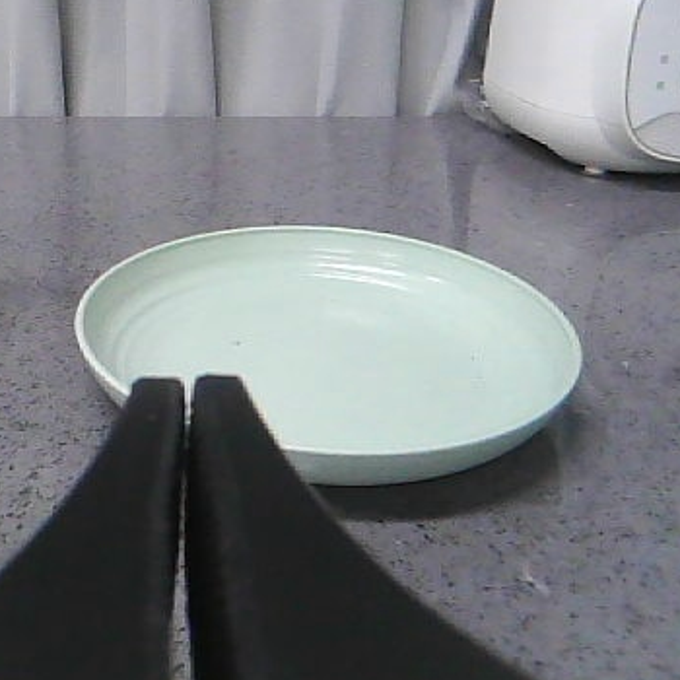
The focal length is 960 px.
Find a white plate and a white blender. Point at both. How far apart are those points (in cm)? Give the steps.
White plate: at (395, 358), depth ≈ 40.1 cm
White blender: at (649, 37), depth ≈ 59.0 cm
Gap in the image plane ≈ 25.4 cm
Depth gap = 59.0 - 40.1 = 18.9 cm
Straight-line distance = √(gap in the image plane² + depth gap²) = √(25.4² + 18.9²) = 31.7 cm
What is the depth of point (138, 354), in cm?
39.7
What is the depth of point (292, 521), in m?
0.084
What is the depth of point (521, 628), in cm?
27.1
